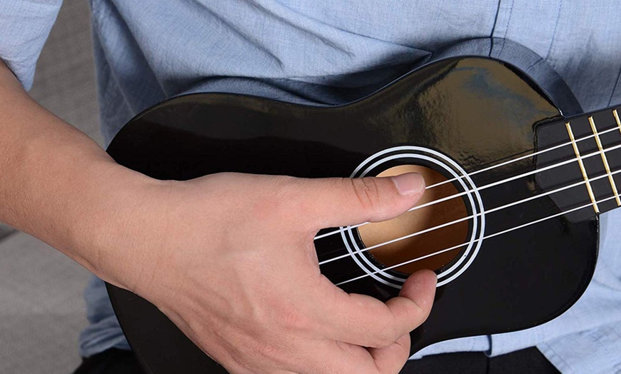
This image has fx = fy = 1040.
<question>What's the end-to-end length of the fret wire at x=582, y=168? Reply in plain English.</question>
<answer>My estimate is 4.5 centimeters.</answer>
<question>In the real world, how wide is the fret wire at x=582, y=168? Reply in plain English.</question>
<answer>0.2 centimeters or so.</answer>
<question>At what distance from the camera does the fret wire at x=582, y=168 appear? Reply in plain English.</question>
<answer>The camera is 48.6 centimeters from the fret wire at x=582, y=168.</answer>
